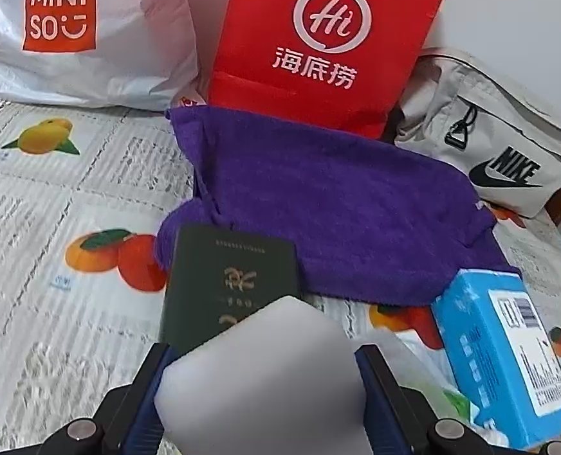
### Need depth of point (414, 409) from the camera. (in cm) Digits only.
7.9

### I need to know if point (146, 120) is closer than 30 centimeters to the camera. Write 1 for yes and 0 for no.
0

### What distance is point (334, 309) from the camera at? (in cm) Digits only.
31.1

### what depth is point (527, 155) at
(in cm) Digits only.
49.1

### What's the depth to point (3, 196)? (in cm) Digits only.
28.1

### I want to know how far point (40, 184) is from the camera. (in cm) Digits only.
30.4

### At what distance from the camera does point (213, 265) appear? (in cm) Digits only.
22.6

### Judging from the image, how far is point (213, 265) from point (527, 155)? (in cm) Digits only.
49.7

